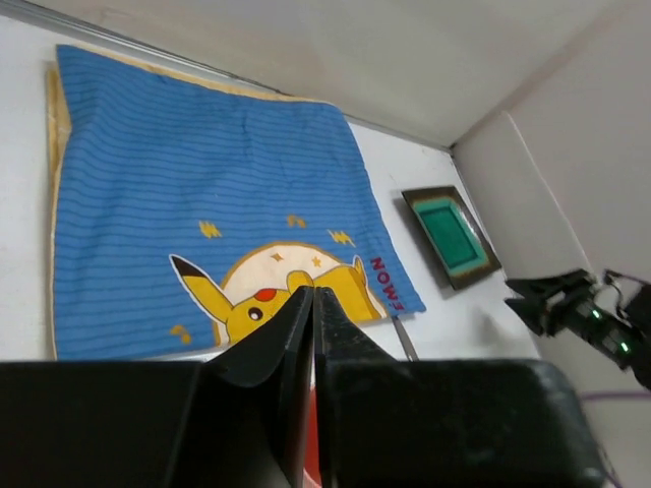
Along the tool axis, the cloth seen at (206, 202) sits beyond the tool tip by 27.0cm.
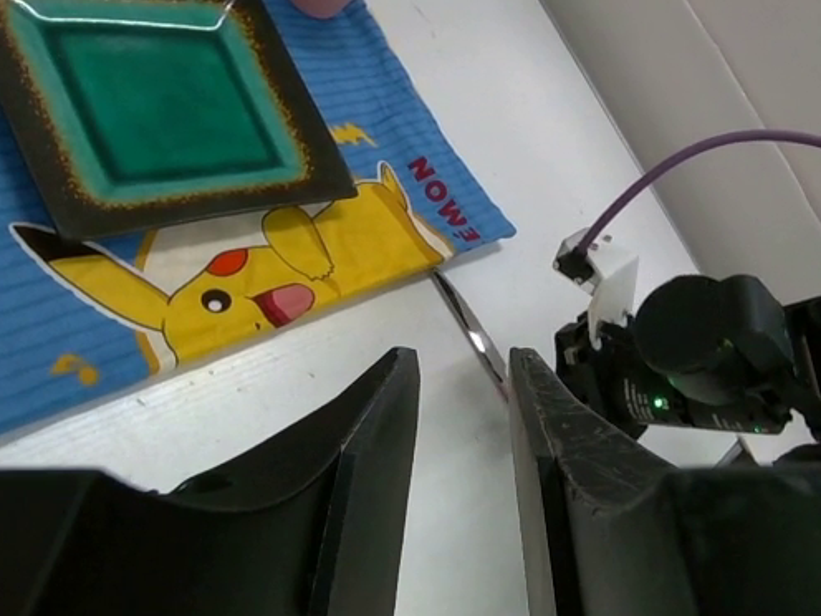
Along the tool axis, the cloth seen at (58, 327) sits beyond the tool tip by 11.8cm.
